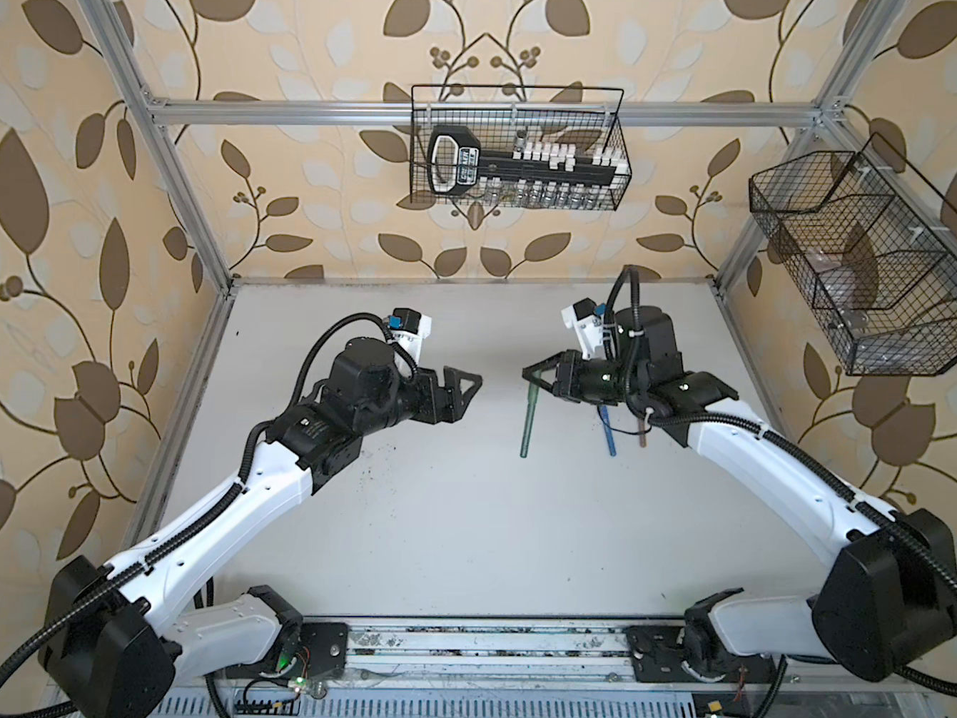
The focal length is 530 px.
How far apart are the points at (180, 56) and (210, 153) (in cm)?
17.8
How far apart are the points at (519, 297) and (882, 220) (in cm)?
65.0
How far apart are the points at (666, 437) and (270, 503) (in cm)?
44.2
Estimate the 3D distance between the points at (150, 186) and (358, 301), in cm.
46.4
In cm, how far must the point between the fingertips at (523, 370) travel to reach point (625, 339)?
20.0
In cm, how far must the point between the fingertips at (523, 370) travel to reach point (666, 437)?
24.6
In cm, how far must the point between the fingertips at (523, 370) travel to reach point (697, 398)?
27.5
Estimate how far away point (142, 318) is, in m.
0.951
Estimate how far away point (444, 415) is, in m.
0.672
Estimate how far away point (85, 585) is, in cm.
40.6
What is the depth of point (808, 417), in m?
0.982
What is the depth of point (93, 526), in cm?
82.7
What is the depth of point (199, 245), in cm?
115.9
